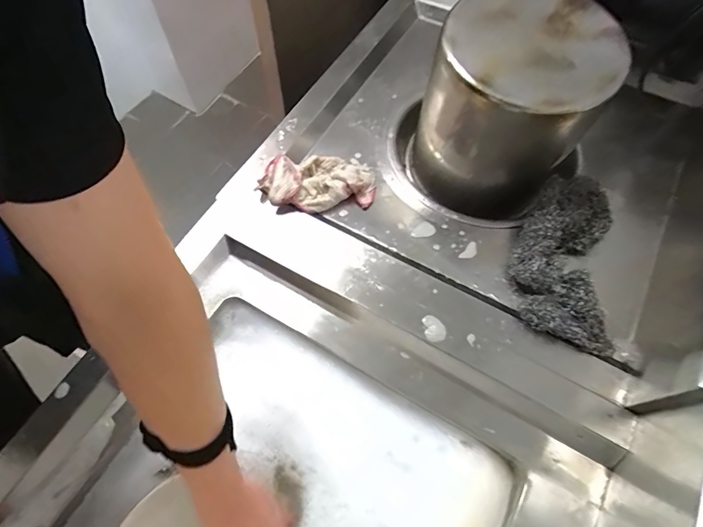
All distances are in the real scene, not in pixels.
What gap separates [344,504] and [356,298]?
22.7cm

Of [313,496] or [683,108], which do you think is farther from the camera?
[683,108]

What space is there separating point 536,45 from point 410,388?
16.16 inches

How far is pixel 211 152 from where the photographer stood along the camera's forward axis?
1.675 meters

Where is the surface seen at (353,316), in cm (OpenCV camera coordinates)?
(0.1, 6.4, 49.6)

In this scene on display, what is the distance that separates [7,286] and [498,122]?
0.583m

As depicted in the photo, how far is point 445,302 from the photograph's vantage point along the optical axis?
0.504 meters

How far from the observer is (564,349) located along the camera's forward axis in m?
0.477

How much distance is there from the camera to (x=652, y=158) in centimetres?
67.5

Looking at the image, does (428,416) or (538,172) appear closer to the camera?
(428,416)

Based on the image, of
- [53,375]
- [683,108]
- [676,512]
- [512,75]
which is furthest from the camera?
[53,375]

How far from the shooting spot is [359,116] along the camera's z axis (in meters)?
0.661

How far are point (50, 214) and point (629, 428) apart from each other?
21.17 inches

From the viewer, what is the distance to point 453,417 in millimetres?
467

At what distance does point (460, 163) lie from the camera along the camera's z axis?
597 millimetres

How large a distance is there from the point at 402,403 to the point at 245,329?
0.217 meters

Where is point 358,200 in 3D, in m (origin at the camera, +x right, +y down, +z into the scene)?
(0.010, -0.089, 0.592)

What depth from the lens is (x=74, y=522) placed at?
0.431 metres

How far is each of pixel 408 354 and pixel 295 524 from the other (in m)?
0.230

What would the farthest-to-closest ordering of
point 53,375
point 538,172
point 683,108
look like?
1. point 53,375
2. point 683,108
3. point 538,172

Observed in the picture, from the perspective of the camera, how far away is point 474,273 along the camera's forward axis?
1.787 ft

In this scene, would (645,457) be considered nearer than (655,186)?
Yes

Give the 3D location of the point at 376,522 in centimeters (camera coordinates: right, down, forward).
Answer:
(2.6, 27.6, 43.7)
